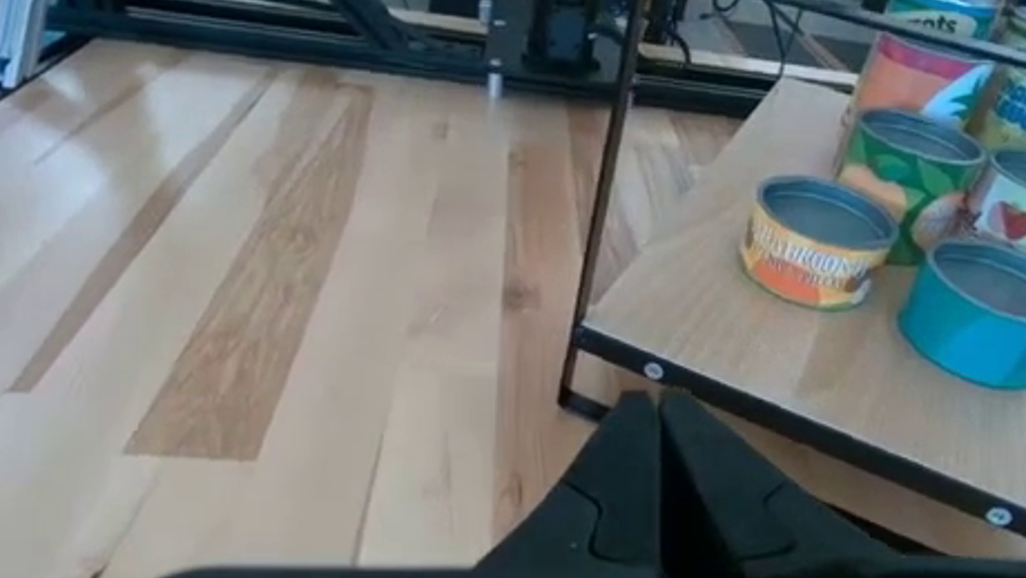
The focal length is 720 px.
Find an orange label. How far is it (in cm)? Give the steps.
Position in the image: (806, 271)
Edge pixels: (742, 242), (869, 286)
Apparent size = √((869 − 742)² + (286 − 242)²) = 134 px
Physical size ≈ 5.9 cm
Depth = focal length × physical size / apparent size = 720 × 5.9 / 134 = 31.7 cm
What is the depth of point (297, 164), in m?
0.449
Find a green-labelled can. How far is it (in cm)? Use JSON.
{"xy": [940, 5], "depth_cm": 44.8}
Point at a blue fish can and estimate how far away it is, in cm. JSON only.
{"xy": [991, 318], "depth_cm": 28.2}
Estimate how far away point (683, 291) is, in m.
0.317
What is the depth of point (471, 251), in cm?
40.1
